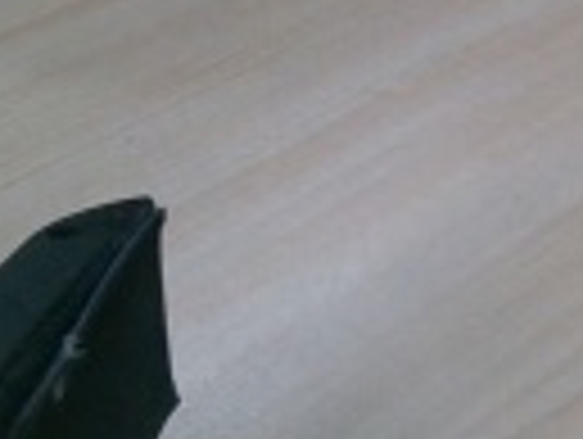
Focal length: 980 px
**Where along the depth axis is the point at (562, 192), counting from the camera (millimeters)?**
About 179 mm.

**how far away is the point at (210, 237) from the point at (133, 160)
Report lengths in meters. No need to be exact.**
Roughly 0.02 m.

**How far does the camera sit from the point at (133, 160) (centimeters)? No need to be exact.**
Estimated at 17 cm.

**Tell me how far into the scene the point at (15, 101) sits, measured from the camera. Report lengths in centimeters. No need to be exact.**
18 cm from the camera.

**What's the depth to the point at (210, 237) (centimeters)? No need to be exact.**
Its depth is about 17 cm.

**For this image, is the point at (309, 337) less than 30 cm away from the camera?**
yep

